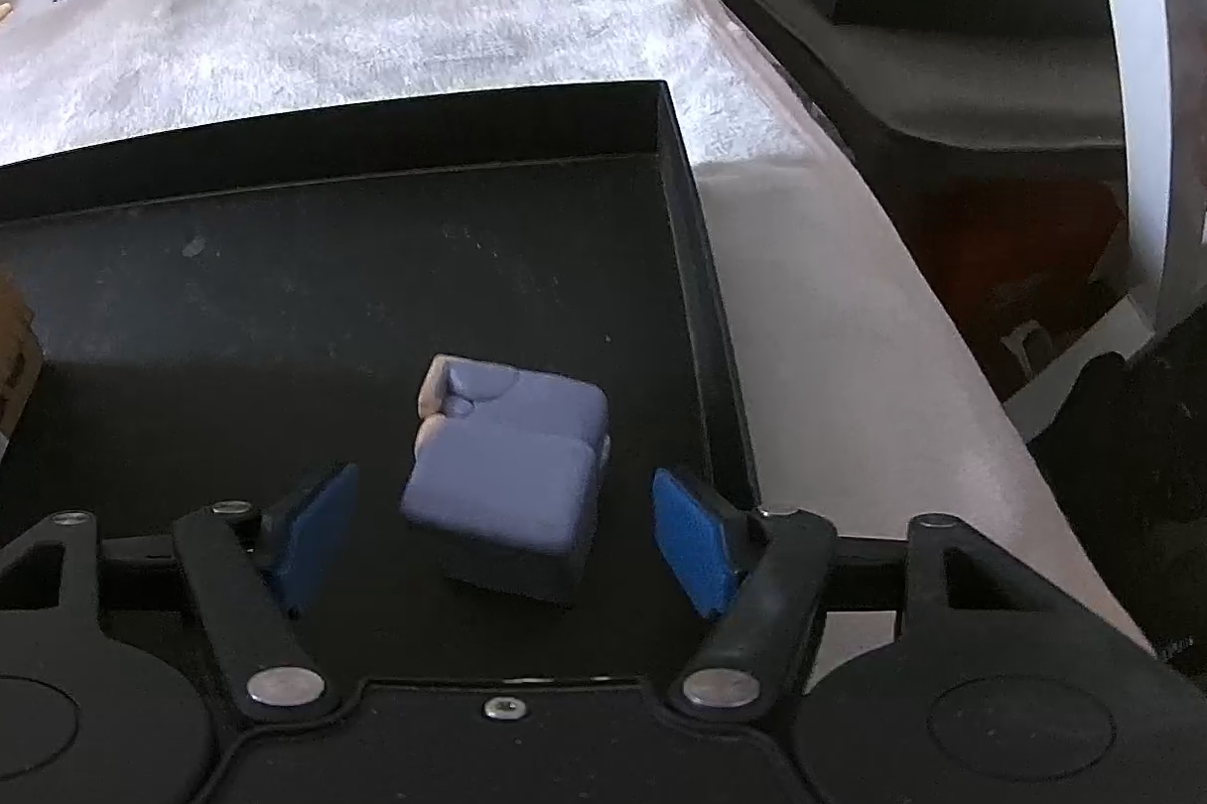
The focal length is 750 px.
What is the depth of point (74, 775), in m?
0.041
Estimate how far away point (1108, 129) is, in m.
0.323
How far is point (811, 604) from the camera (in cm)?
6.9
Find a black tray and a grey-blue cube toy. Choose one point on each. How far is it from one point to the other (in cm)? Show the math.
Black tray: pixel (245, 298), depth ≈ 24.8 cm
Grey-blue cube toy: pixel (510, 455), depth ≈ 15.4 cm
Gap in the image plane ≈ 9.7 cm
Depth gap = 24.8 - 15.4 = 9.4 cm
Total distance = sqrt(gap in the image plane^2 + depth gap^2) = sqrt(9.7^2 + 9.4^2) = 13.5 cm
